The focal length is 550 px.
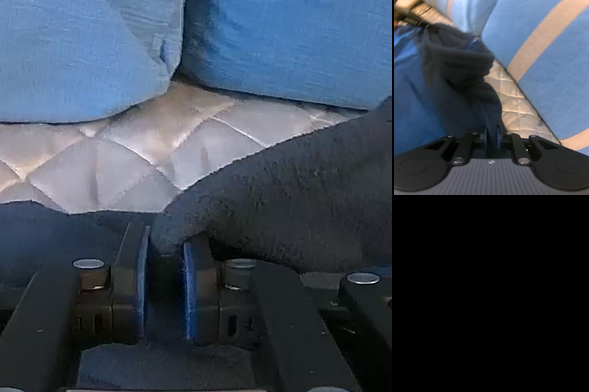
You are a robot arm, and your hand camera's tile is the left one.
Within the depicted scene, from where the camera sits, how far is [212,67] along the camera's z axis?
25.4 centimetres

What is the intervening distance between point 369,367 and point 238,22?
0.188 m

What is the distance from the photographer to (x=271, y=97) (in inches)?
10.61

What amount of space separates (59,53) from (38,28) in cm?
1.5

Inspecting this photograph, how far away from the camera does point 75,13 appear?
202 mm

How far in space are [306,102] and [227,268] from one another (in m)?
0.181

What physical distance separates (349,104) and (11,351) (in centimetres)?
23.1

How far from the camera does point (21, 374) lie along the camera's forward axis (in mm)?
67

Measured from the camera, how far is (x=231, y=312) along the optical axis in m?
0.100

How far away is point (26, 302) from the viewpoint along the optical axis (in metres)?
0.086

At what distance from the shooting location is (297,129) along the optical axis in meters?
0.258

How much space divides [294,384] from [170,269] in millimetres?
65

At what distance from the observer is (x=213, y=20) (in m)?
0.237

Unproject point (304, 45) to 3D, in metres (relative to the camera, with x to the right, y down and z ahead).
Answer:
(0.050, -0.067, 0.240)

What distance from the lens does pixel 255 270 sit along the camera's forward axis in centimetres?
10.5

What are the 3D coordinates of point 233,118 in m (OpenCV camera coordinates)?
(0.018, -0.036, 0.256)

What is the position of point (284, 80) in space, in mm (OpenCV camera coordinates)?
(42, -54, 256)

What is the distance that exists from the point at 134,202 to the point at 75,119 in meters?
0.049
